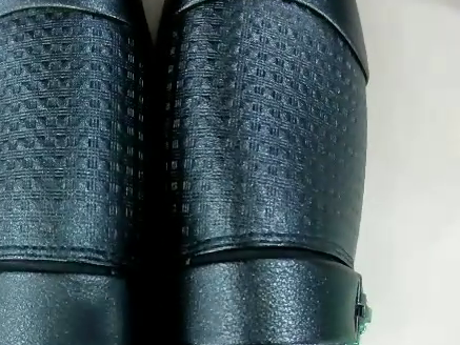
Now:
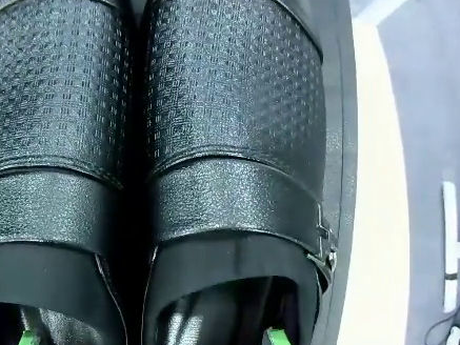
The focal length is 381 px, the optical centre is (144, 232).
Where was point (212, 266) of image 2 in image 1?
moved
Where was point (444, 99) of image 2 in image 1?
out of view
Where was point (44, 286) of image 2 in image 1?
moved
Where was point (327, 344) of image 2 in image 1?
out of view
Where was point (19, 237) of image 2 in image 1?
moved
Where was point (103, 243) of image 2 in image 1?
on the gripper
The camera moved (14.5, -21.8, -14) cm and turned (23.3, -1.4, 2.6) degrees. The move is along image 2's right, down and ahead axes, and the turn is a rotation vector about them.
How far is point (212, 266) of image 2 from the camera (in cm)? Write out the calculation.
Same point in image 1: it moved, so can't triangulate
Estimated depth ≈ 9.6 cm
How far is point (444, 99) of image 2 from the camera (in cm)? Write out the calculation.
Same point in image 1: out of view, so can't triangulate
Estimated depth ≈ 105.2 cm
